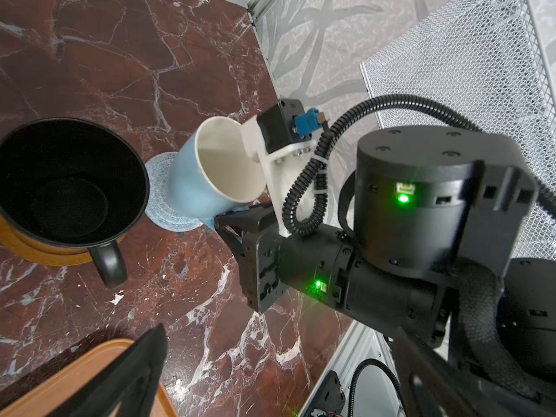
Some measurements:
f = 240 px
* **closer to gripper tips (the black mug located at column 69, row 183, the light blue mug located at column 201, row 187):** the light blue mug
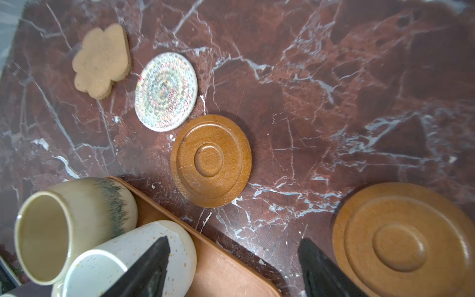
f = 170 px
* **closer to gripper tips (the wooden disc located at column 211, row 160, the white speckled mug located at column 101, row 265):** the wooden disc
